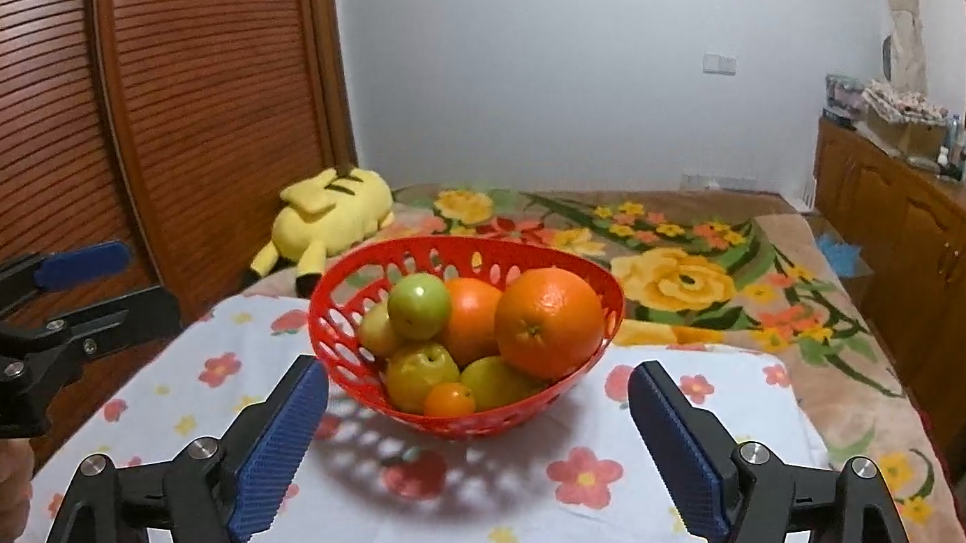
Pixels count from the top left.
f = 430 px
How wide is the green fruit near <417, 302>, so I know how far to open the claw? No need to be exact. Reply in plain English.
I'd say 5 cm.
How long would a straight line from the green fruit near <417, 302> to the basket near <332, 343> be? No need to be exact. Reply in plain English.
I get 8 cm.
What's the range from the camera to the basket near <332, 343>? No need to be exact. Reply in plain English.
About 32 cm from the camera.
Does the width of the orange near <549, 327> exceed 4.1 cm?
yes
